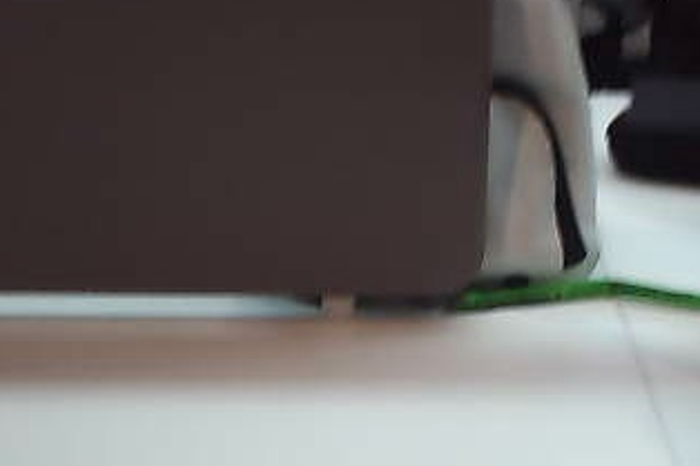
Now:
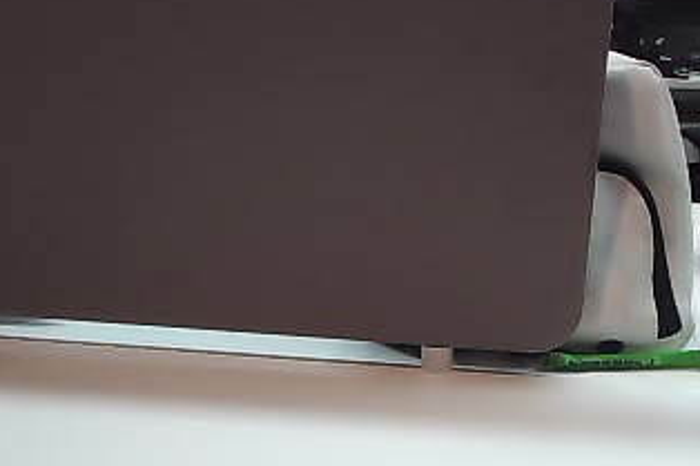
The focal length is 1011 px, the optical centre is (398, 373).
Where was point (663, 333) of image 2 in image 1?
[568, 262]
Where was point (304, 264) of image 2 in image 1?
[190, 221]
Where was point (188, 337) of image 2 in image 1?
[75, 301]
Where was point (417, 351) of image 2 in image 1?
[318, 300]
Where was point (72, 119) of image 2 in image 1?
out of view
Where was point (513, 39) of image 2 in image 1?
out of view
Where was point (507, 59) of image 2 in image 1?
out of view
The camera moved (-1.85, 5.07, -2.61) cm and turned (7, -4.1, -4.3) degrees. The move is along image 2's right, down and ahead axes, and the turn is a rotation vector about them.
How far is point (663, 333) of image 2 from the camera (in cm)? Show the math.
In image 1: (568, 262)
Lens distortion: small
With the camera's turn undone = (568, 262) rotated by (-7, 4.1, 4.3) degrees = (646, 401)
Parallax in y = 401 - 333 = 68 px
Pixels from centre = 401 - 373 = 28 px
Depth = (focal length * move down - pixels from centre * move ahead) / parallax = (1011 * 5.07 - 28 * (-2.61)) / 68 = (5125.77 - (-73.08)) / 68 = 5198.85 / 68 = 76.5 cm
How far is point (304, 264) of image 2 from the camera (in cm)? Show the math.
In image 1: (190, 221)
Lens distortion: small
With the camera's turn undone = (190, 221) rotated by (-7, 4.1, 4.3) degrees = (273, 335)
Parallax in y = 335 - 264 = 71 px
Pixels from centre = 335 - 373 = -38 px
Depth = (focal length * move down - pixels from centre * move ahead) / parallax = (1011 * 5.07 - (-38) * (-2.61)) / 71 = (5125.77 - 99.18) / 71 = 5026.59 / 71 = 70.8 cm
